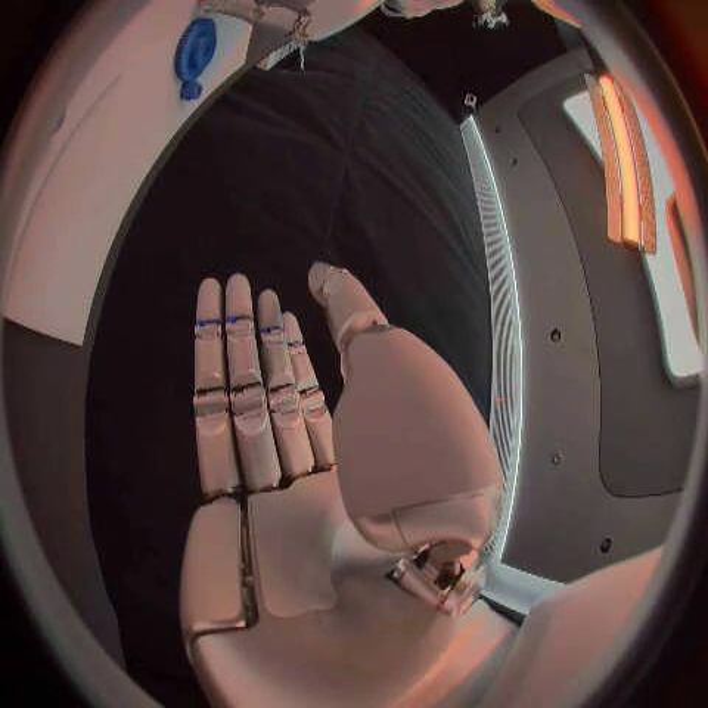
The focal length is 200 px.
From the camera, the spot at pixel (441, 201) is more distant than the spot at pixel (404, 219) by 215 mm.
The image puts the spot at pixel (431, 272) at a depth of 951 mm.
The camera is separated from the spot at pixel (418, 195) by 955 mm.
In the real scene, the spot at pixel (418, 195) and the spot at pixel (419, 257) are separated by 341 mm, point to point.
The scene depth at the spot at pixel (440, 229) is 1038 mm.
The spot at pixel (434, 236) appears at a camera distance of 996 mm.
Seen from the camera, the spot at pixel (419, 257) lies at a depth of 911 mm.
